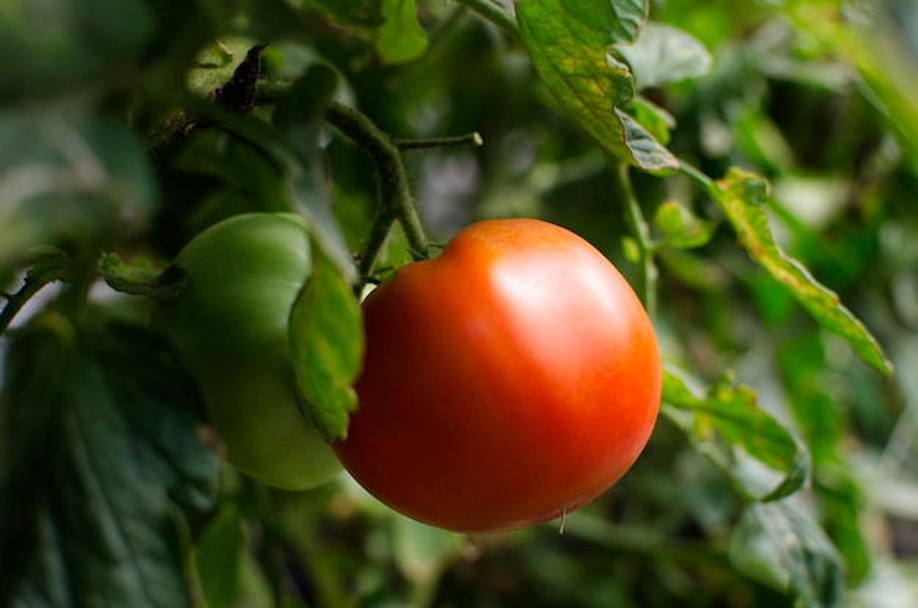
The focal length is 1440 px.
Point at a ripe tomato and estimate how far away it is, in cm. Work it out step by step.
Position in the image: (503, 381)
Endpoints: (380, 498), (618, 273)
Size in the image = sqrt((618 - 380)^2 + (498 - 273)^2) = 328 px
Actual size: about 7.0 cm
Distance = focal length * actual size / size in the image = 1440 * 7.0 / 328 = 30.7 cm
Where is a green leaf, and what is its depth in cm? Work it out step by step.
Position in the image: (788, 268)
Endpoints: (719, 180), (885, 374)
Size in the image = sqrt((885 - 719)^2 + (374 - 180)^2) = 255 px
Actual size: about 6.8 cm
Distance = focal length * actual size / size in the image = 1440 * 6.8 / 255 = 38.4 cm
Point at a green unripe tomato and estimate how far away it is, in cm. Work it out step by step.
Position in the image: (250, 343)
Endpoints: (226, 220), (276, 487)
Size in the image = sqrt((276 - 226)^2 + (487 - 220)^2) = 272 px
Actual size: about 6.4 cm
Distance = focal length * actual size / size in the image = 1440 * 6.4 / 272 = 33.9 cm
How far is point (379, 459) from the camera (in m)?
0.310
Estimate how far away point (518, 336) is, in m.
0.303
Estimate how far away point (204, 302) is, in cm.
33.8
